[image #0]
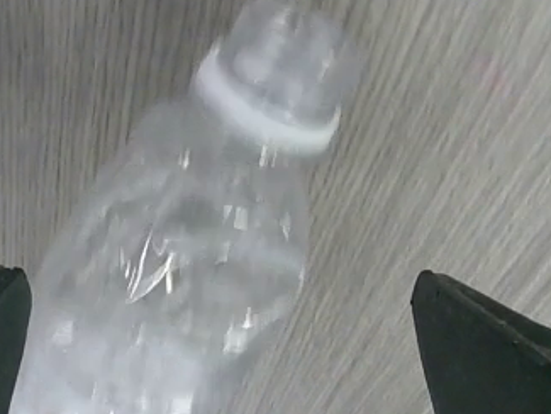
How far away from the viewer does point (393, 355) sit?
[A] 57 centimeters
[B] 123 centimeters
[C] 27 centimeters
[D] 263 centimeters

C

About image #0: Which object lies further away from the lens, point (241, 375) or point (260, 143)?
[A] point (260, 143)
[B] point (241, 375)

B

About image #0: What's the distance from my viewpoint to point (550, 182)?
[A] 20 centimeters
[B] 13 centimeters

A

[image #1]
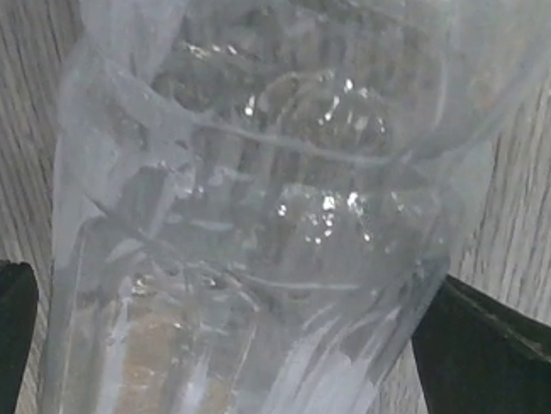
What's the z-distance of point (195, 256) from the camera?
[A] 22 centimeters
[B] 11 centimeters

B

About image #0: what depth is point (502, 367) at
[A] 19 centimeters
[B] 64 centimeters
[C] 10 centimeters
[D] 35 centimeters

C

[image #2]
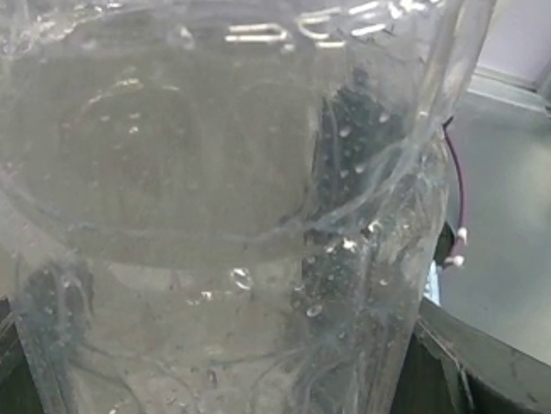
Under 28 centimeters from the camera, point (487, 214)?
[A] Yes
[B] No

B

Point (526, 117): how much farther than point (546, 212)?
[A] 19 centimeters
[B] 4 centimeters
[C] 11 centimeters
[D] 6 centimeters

C

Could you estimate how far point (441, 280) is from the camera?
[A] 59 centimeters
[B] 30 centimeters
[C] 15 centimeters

A

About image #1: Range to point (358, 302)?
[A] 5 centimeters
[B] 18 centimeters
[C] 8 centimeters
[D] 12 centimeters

D

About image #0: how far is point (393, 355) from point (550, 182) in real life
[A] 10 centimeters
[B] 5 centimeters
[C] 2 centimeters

A

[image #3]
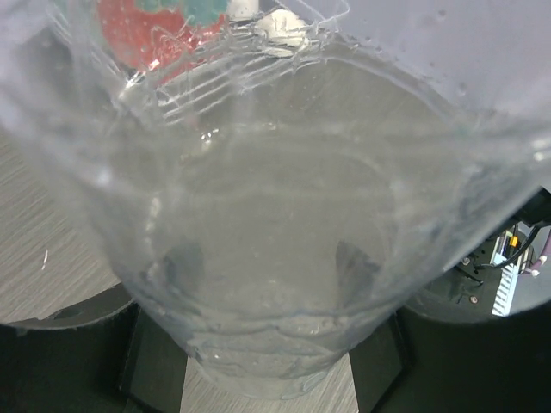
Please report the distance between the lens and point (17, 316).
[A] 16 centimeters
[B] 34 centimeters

B

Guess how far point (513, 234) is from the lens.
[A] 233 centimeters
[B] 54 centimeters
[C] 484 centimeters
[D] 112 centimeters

B

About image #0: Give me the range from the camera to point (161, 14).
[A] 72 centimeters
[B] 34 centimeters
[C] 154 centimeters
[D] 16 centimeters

D

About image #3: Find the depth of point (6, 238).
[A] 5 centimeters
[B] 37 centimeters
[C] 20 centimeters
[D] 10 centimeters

B

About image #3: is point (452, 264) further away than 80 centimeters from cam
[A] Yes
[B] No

B

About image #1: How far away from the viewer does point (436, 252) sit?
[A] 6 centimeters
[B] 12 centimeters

B

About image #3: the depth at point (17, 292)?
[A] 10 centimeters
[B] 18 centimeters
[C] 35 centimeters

C

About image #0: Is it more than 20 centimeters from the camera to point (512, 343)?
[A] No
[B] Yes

A

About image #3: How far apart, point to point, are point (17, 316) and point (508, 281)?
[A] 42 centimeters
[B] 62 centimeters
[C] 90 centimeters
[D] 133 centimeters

B

